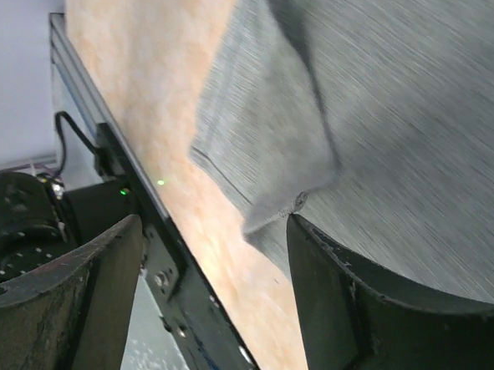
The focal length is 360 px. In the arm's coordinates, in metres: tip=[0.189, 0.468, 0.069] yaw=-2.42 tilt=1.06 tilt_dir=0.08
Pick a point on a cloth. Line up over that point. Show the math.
Cloth: at (387, 114)
Where the gripper would land: (301, 195)
Offset right in the image ≈ 0.040 m
Offset up in the image ≈ 0.045 m
Image right, in the arm's axes = (cos(yaw), sin(yaw)) = (cos(-2.42), sin(-2.42)) = (-0.751, -0.661)
Image up, in the arm's axes = (-sin(yaw), cos(yaw)) = (0.661, -0.751)
Move = offset right × image right + offset up × image up = 0.040 × (-0.751, -0.661) + 0.045 × (0.661, -0.751) = (0.000, -0.060) m
Goal = tip + move = (0.189, 0.468) + (0.000, -0.060) = (0.189, 0.408) m
Distance to move = √(0.000² + (-0.060)²) = 0.060 m
Lined up to begin with (within 0.02 m)? 0.060 ≥ 0.02, so no
